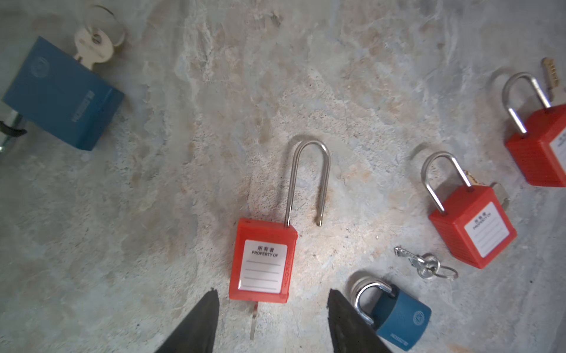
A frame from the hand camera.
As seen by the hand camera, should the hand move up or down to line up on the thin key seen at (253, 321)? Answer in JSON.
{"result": "down"}
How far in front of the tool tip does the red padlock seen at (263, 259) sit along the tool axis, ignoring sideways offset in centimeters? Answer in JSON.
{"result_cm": 3.1}
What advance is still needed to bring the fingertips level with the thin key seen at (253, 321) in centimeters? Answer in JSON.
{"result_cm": 2.9}
